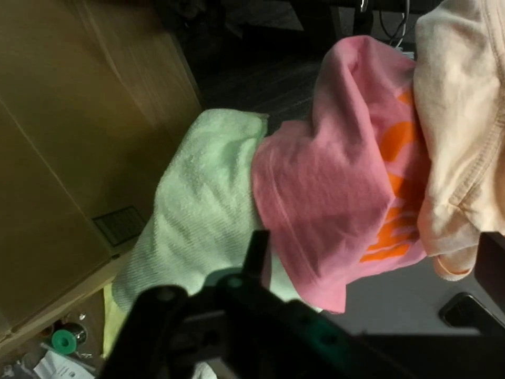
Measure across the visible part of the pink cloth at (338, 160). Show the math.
Physical size ~ 16.1 cm
Opposite edges: (323, 61), (356, 278)
Apparent size = sqrt((356 - 323)**2 + (278 - 61)**2) = 219 px
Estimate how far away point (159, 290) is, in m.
0.11
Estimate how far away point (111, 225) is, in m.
0.42
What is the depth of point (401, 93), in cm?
23.9
